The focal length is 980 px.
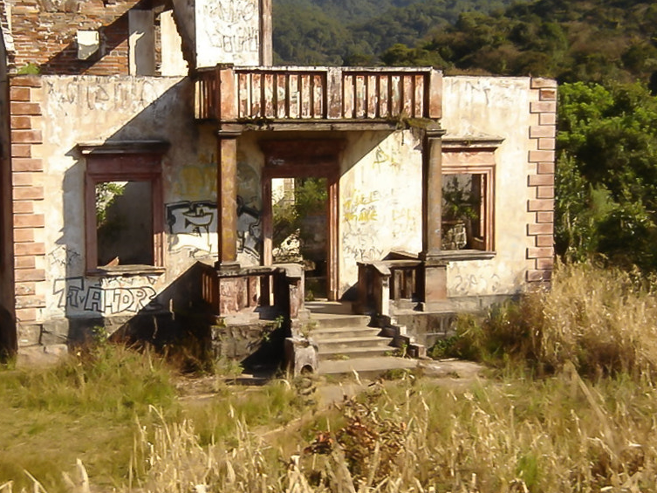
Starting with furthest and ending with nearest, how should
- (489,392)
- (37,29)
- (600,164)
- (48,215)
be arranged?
1. (600,164)
2. (37,29)
3. (48,215)
4. (489,392)

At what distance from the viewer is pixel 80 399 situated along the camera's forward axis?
12.1m

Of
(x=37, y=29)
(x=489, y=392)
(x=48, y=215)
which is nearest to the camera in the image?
(x=489, y=392)

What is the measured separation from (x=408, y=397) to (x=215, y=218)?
253 inches

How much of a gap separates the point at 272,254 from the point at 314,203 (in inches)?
64.9

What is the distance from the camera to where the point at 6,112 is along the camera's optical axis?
13933 mm

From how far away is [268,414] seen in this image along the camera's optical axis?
11005mm

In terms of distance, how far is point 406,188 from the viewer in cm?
1577

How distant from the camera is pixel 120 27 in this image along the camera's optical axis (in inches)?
720

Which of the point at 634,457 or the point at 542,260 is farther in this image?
the point at 542,260

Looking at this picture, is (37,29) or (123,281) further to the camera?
(37,29)

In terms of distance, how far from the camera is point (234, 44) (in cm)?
1791

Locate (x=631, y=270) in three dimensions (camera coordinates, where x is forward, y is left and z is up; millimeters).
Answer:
(17910, -5411, -429)

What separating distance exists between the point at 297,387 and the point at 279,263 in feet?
20.5

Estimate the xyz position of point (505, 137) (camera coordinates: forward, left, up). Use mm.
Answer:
(15931, -2854, 1763)

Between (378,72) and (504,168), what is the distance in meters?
2.99

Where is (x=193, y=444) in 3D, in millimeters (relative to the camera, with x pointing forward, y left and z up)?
(7859, 1082, -1581)

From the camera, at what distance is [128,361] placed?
43.7 feet

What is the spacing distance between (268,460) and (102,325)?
6.79 metres

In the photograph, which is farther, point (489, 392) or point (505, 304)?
point (505, 304)

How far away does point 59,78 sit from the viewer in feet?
45.1

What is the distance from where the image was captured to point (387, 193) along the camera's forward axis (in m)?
15.7

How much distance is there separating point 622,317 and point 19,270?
8263 millimetres
